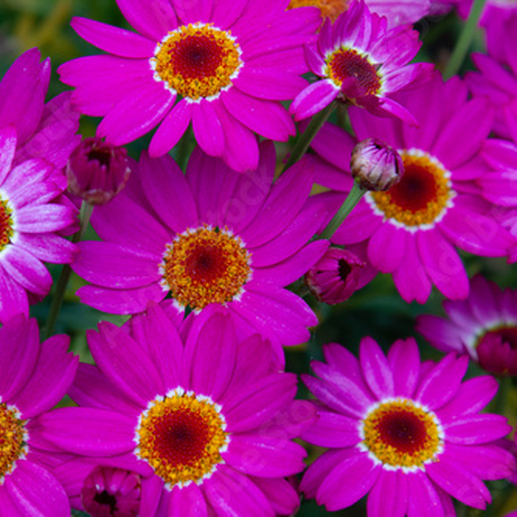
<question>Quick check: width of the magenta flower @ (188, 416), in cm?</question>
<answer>4.3 centimetres</answer>
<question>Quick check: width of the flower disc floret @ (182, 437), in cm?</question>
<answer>1.7 centimetres</answer>
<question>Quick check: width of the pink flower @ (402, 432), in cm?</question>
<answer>4.0 centimetres</answer>
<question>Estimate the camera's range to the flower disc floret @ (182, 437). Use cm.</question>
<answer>24.0 centimetres</answer>
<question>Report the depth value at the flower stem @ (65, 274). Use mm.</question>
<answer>240 millimetres</answer>
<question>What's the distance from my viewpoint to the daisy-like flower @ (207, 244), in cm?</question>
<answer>25.5 centimetres</answer>
